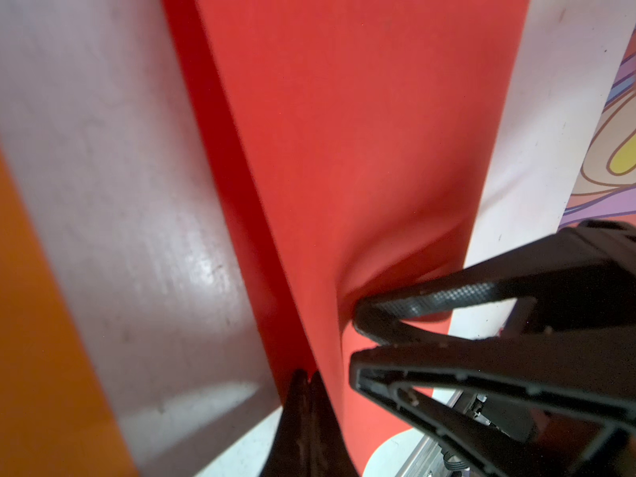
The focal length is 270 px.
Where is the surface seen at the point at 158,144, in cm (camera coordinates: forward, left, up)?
(4.5, 2.8, 1.5)

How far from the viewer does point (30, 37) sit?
0.103 feet

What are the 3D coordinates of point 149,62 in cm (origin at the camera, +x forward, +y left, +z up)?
(4.0, 2.7, 2.6)

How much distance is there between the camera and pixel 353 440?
14.6 centimetres

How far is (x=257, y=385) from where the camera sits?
84mm

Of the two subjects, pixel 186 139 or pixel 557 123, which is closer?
pixel 186 139

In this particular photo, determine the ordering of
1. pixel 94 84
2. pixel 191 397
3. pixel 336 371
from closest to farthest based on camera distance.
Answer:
pixel 94 84 → pixel 191 397 → pixel 336 371

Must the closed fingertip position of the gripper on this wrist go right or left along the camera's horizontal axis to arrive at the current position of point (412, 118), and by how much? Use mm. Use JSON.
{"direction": "right", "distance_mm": 33}

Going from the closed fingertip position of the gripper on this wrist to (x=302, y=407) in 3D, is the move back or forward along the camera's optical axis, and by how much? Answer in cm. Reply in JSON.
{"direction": "back", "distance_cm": 2.0}

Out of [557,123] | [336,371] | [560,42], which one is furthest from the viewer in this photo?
[557,123]

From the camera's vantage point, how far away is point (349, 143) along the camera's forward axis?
0.228 feet

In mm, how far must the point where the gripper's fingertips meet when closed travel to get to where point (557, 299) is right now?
94

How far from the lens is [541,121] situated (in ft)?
0.62

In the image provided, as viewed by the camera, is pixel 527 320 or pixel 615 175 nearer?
pixel 527 320

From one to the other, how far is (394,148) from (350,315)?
0.200ft

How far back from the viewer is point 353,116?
67 mm

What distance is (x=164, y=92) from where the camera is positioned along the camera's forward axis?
42mm

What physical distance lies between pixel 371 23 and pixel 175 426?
0.341 ft

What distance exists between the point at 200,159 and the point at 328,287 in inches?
2.29

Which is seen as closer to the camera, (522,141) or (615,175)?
(522,141)

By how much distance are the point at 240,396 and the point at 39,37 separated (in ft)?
0.28

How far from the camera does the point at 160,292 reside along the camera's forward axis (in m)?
0.05

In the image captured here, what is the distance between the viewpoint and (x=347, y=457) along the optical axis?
0.06 metres

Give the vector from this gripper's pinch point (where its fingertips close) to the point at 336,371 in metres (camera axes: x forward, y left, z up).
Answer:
(0.015, -0.013, -0.002)

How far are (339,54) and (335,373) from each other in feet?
0.34

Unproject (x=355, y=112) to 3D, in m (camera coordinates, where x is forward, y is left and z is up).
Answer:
(0.067, -0.009, 0.030)
